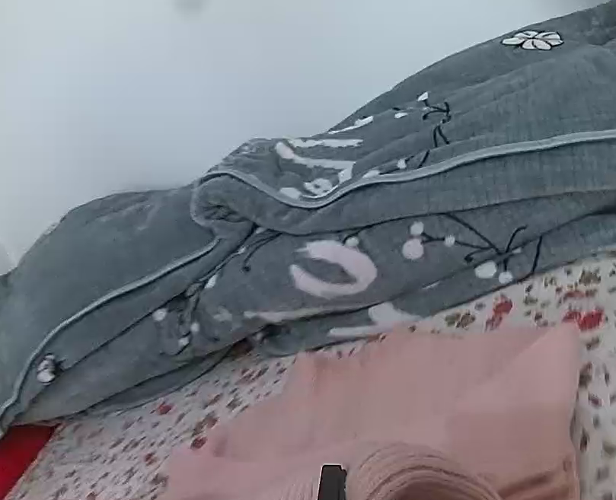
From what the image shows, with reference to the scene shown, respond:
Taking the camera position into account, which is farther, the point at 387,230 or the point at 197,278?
the point at 197,278

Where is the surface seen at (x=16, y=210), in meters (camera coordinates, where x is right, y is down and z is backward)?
(-0.783, -0.151, -1.097)

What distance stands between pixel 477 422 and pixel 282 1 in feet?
2.36

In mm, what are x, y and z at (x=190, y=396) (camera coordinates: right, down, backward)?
(-172, 204, -641)

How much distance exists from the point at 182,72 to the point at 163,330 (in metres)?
0.49

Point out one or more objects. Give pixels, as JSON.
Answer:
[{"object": "sweater", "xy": [462, 390]}]

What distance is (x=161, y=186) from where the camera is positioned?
93.7 cm

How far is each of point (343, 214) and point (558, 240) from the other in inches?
9.06

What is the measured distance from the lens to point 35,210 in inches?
42.55

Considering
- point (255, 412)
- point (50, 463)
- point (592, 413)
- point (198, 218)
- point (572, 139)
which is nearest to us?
point (592, 413)

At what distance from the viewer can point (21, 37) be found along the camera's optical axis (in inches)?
34.15

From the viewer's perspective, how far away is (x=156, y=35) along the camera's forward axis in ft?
2.63

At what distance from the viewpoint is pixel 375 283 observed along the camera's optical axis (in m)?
0.50

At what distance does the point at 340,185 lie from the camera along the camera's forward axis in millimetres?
543

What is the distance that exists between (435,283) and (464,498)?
0.40m

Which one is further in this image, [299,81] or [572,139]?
[299,81]

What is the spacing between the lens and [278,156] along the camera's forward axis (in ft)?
2.31

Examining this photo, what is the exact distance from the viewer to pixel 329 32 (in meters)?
0.73
